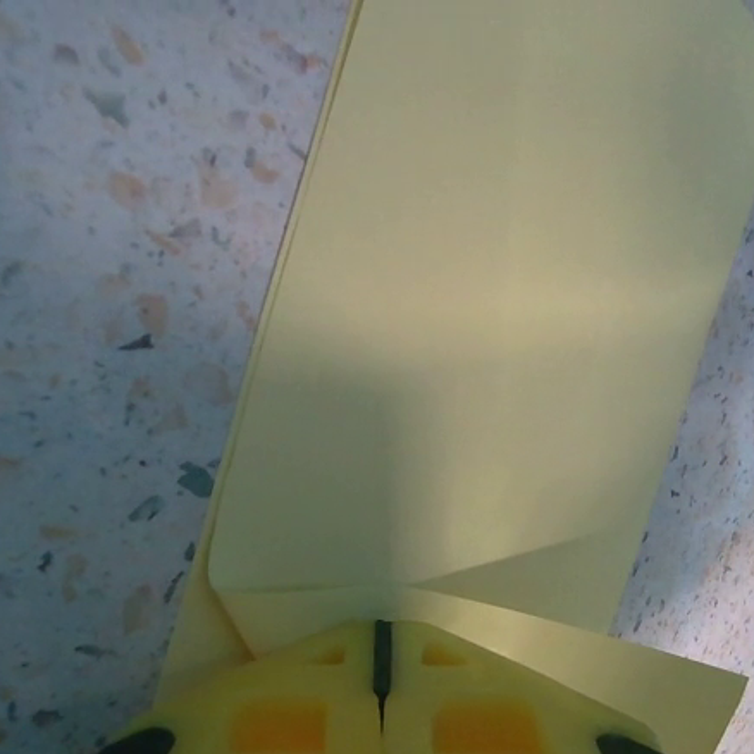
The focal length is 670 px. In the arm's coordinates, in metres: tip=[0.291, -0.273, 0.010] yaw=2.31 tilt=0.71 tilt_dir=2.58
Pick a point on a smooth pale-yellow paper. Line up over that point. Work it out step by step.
Smooth pale-yellow paper: pixel (532, 176)
Spot straight below the gripper: (372, 650)
Offset right in the picture ≈ 0.027 m
Offset up in the picture ≈ 0.064 m
Picture right, in the arm's axes = (cos(yaw), sin(yaw)) = (cos(2.31), sin(2.31)) = (-0.674, 0.739)
Picture up, in the arm's axes = (-sin(yaw), cos(yaw)) = (-0.739, -0.674)
Move = offset right × picture right + offset up × picture up = 0.027 × (-0.674, 0.739) + 0.064 × (-0.739, -0.674) = (-0.065, -0.023) m
Target = tip + move = (0.291, -0.273) + (-0.065, -0.023) = (0.226, -0.296) m
Length of the move = √((-0.065)² + (-0.023)²) = 0.069 m
Lined up before moving (within 0.02 m)? 0.069 ≥ 0.02, so no
